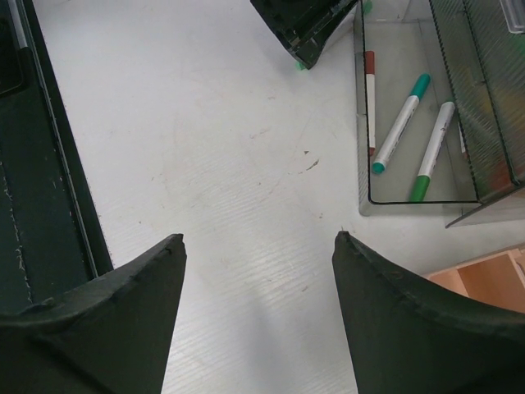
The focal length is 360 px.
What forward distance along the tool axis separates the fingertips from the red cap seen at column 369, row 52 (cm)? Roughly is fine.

30 cm.

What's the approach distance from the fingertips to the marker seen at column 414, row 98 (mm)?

240 mm.

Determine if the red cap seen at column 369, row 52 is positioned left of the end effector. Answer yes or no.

No.

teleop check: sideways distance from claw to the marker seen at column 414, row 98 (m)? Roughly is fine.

Right: 0.16 m.

